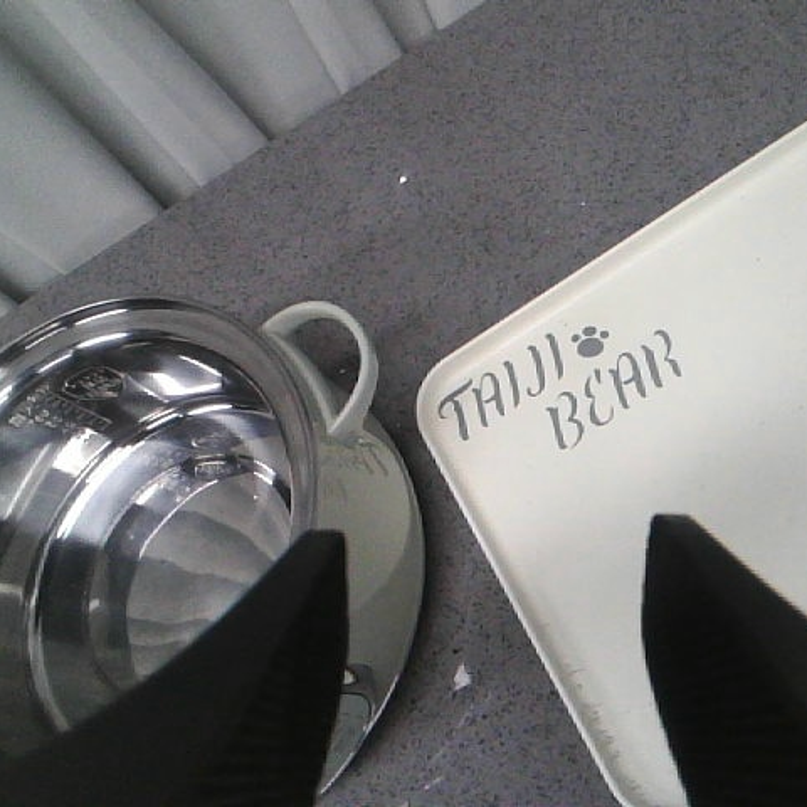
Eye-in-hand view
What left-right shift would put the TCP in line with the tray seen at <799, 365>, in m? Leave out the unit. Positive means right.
0.163

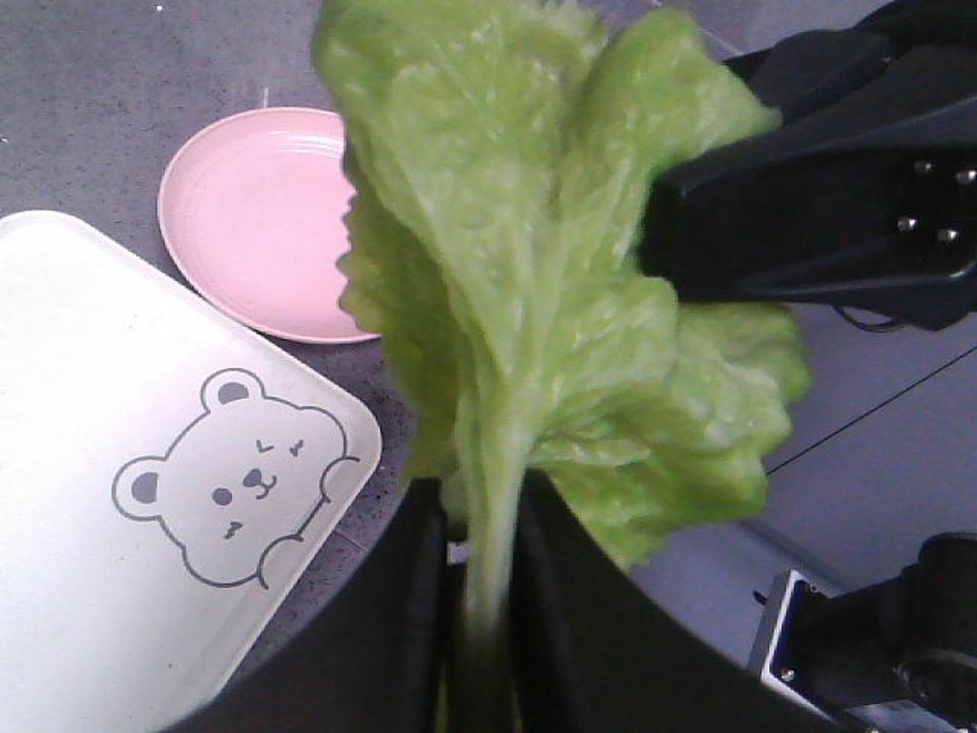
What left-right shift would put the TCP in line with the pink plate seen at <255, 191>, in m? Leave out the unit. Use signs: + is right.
-0.142

